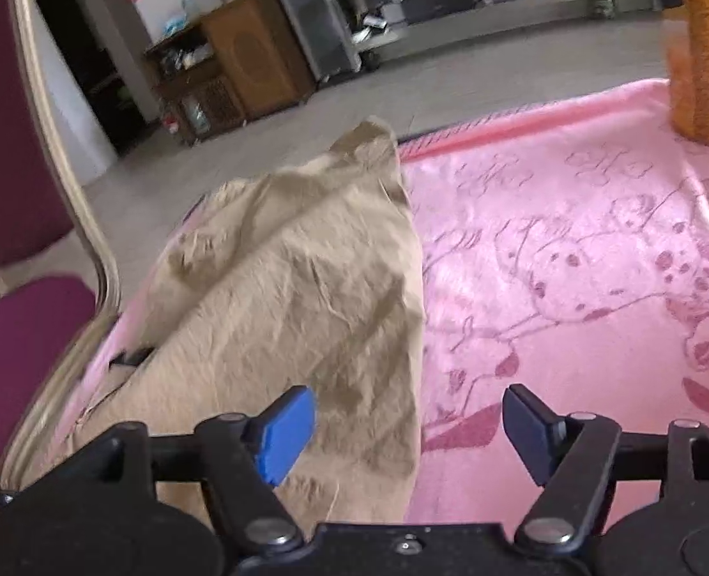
### What's the depth to point x=34, y=76, in m?
0.40 metres

### At what distance from the camera does point x=223, y=134 appear, in m?
2.37 metres

### distance from camera to point x=573, y=392, in m?
0.21 metres

### Distance of point x=545, y=35 from the lens, in m?
1.74 metres

### How far into the scene is point x=107, y=130, counting from the camera, in m?
3.46 metres

### Give the depth of point x=436, y=29 relative to the camera. I need it in m.
2.01 metres

### how far away is point x=178, y=108 from the camera in this shot
I need it in m.
2.31 metres

